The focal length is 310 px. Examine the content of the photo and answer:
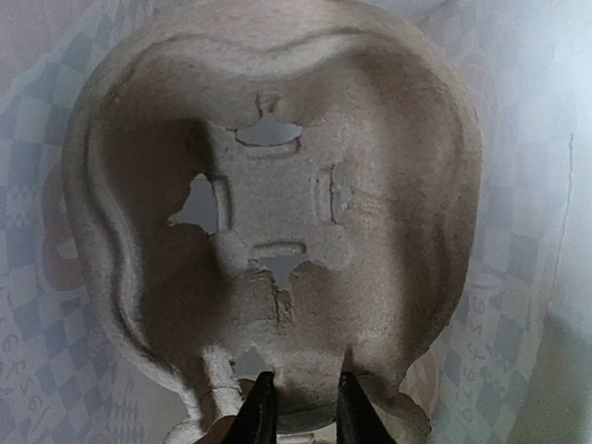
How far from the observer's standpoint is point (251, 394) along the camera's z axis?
76 mm

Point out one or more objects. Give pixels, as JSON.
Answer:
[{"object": "moulded pulp cup carrier", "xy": [277, 212]}]

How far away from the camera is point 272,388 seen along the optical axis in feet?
0.280
